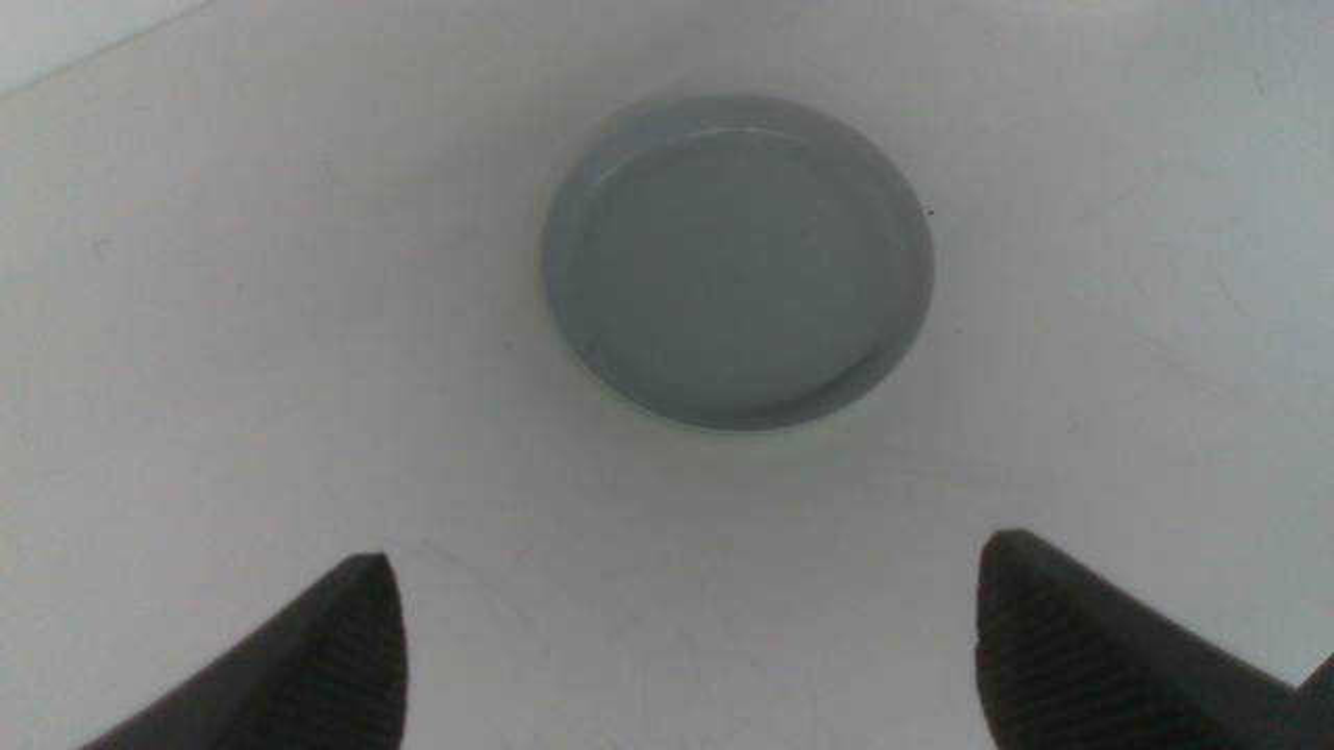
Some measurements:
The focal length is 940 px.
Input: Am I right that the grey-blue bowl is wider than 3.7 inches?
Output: Yep.
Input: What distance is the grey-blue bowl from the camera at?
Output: 18.9 inches.
